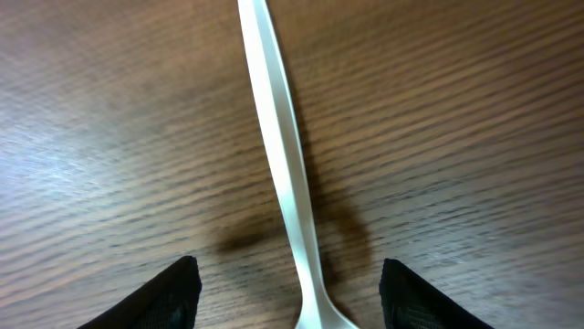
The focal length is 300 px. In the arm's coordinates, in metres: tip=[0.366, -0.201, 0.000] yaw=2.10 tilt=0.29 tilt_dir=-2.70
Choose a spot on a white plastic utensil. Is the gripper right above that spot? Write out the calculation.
White plastic utensil: pixel (321, 315)
Where the gripper would land: (288, 256)
Offset right in the picture ≈ 0.012 m
Offset up in the picture ≈ -0.022 m
Picture right, in the arm's axes = (cos(yaw), sin(yaw)) = (cos(2.10), sin(2.10)) = (-0.505, 0.863)
Picture up, in the arm's axes = (-sin(yaw), cos(yaw)) = (-0.863, -0.505)
Move = offset right * picture right + offset up * picture up = 0.012 * (-0.505, 0.863) + (-0.022) * (-0.863, -0.505) = (0.013, 0.021) m
Target = tip + move = (0.366, -0.201) + (0.013, 0.021) = (0.379, -0.180) m
Distance to move = sqrt(0.013^2 + 0.021^2) = 0.025 m
Lined up (within 0.02 m)? 0.025 >= 0.02, so no
